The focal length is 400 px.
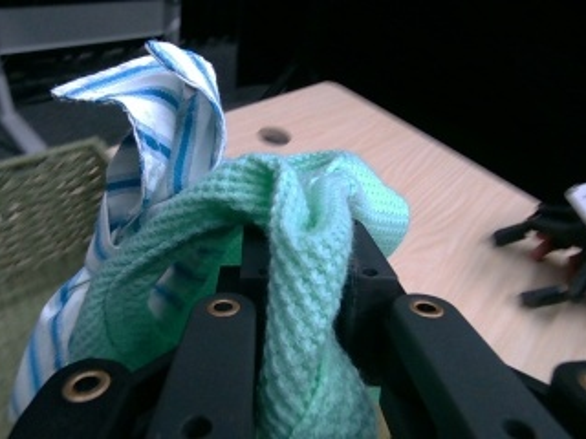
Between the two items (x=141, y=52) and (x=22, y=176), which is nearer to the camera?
(x=22, y=176)

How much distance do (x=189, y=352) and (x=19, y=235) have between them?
0.327m

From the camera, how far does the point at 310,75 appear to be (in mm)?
1709

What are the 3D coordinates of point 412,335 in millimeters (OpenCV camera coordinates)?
(20, 19, 67)

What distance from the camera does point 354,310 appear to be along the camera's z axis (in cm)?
8.1

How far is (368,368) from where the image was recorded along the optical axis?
0.085 m

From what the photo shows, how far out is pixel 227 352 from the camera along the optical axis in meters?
0.060

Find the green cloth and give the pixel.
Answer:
(290, 211)

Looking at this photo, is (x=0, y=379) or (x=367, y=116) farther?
(x=367, y=116)

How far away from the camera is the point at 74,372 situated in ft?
0.184

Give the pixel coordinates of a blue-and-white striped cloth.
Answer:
(171,101)

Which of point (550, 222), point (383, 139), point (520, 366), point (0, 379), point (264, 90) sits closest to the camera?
point (0, 379)

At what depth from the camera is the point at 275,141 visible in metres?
0.590

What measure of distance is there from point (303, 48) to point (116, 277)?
5.654 feet

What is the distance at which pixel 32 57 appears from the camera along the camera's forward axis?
1.775 meters

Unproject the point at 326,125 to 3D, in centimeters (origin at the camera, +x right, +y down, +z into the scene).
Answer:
(5.4, -15.5, 65.9)

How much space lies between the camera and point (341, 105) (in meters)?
0.725

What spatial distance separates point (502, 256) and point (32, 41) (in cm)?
174.4

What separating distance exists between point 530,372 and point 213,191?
0.428 m
